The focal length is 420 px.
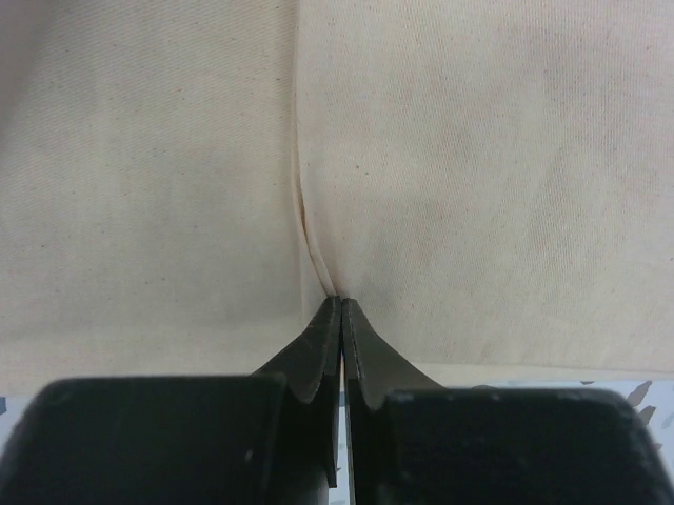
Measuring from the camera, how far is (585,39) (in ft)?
0.39

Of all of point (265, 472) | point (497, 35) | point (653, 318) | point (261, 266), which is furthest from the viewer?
point (653, 318)

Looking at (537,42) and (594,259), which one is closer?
(537,42)

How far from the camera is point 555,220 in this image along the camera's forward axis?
0.471 ft

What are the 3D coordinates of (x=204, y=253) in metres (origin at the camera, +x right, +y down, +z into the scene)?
(-0.046, -0.002, 0.134)

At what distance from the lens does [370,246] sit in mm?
139

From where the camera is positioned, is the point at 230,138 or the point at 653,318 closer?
the point at 230,138

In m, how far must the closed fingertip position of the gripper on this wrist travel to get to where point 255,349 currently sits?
0.04

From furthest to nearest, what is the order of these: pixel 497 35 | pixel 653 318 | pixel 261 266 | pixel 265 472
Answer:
pixel 653 318 → pixel 261 266 → pixel 497 35 → pixel 265 472

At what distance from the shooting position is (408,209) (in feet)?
0.44

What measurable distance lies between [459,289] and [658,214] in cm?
7.4

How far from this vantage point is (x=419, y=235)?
0.459ft

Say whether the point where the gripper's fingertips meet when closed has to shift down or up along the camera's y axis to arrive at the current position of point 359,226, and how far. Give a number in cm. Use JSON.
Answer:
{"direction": "up", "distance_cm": 2.8}

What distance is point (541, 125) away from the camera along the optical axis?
12.9 cm

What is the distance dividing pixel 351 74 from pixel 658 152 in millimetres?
104

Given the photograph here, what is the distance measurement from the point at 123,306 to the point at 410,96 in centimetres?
11.4

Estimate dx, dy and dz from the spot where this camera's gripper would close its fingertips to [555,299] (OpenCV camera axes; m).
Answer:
(0.082, -0.002, 0.008)

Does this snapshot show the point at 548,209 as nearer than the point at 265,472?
No

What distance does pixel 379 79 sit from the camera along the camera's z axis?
0.12 m

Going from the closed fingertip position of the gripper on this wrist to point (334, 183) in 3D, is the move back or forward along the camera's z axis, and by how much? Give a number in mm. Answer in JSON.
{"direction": "back", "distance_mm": 21}

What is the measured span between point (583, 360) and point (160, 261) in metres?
0.17

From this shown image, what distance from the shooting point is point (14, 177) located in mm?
115

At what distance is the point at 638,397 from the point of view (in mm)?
231

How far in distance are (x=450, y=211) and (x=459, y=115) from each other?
31 millimetres

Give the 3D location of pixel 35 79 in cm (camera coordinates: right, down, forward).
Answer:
(-8.0, -4.6, 10.5)

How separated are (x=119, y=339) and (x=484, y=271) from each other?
13.1 cm

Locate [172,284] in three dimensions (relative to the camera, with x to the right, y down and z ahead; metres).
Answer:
(-0.057, 0.008, 0.137)
